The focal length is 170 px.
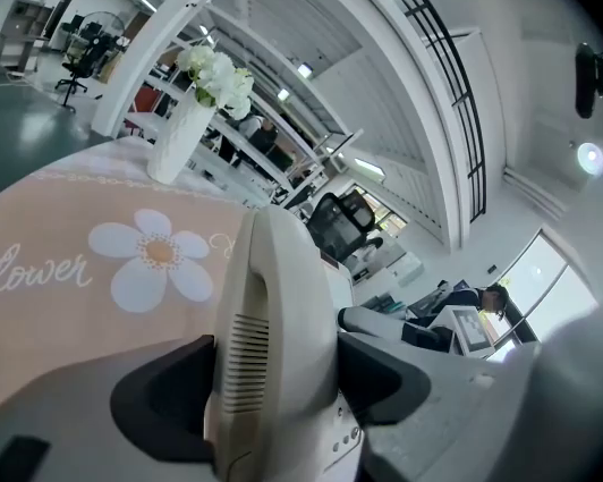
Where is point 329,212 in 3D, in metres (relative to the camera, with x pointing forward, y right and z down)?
(1.125, 0.184, -0.186)

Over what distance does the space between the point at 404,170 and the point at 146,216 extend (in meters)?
3.977

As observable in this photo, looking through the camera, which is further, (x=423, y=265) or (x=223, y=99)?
(x=423, y=265)

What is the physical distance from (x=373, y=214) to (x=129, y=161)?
1.303 meters

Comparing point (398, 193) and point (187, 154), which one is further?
point (398, 193)

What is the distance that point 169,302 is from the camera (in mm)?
156

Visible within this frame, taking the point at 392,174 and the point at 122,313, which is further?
the point at 392,174

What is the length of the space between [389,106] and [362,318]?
3034 millimetres

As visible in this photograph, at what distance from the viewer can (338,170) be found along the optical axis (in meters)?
5.142

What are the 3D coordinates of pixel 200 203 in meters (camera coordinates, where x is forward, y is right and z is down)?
(0.335, -0.223, -0.086)

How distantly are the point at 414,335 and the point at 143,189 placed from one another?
429 mm

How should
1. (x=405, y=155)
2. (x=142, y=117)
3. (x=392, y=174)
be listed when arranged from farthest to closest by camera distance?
(x=392, y=174) > (x=405, y=155) > (x=142, y=117)

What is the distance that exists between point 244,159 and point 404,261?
340.5 centimetres

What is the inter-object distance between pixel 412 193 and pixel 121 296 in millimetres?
4508

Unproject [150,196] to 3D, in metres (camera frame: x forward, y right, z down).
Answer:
(0.226, -0.259, -0.081)

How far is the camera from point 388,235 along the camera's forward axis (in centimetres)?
383.6

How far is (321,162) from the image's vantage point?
168.8 cm

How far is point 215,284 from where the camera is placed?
9.07 inches

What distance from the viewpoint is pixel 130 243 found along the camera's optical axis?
6.06 inches

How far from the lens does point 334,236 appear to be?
1194 mm

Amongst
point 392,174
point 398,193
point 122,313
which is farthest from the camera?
point 398,193

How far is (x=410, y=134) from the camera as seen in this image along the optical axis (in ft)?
7.172

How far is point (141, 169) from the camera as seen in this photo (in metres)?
0.241
